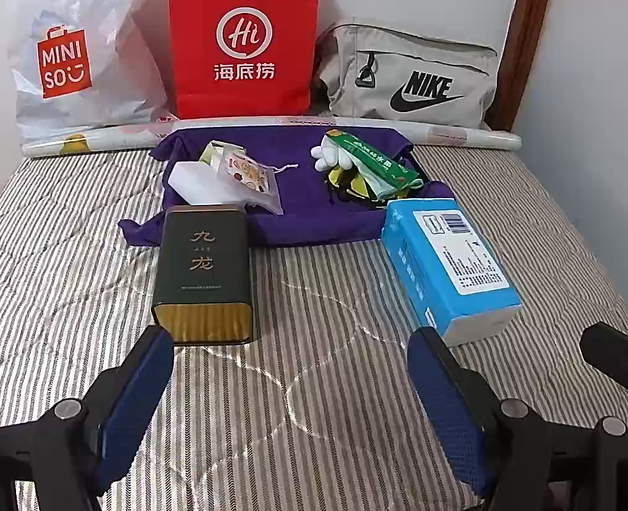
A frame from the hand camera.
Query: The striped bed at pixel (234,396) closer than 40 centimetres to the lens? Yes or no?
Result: Yes
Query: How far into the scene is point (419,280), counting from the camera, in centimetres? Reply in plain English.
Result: The range from the camera to point (419,280) is 35.3 centimetres.
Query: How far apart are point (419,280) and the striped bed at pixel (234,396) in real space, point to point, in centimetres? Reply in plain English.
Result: Measured in 3D, the distance from point (419,280) to the striped bed at pixel (234,396) is 19.7 centimetres.
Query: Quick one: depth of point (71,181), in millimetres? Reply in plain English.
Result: Point (71,181) is at a depth of 451 millimetres.
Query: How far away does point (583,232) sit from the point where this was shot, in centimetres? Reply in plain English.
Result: Point (583,232) is at a depth of 63.6 centimetres.
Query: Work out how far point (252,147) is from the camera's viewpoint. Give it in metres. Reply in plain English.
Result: Point (252,147) is at a depth of 0.526 metres.
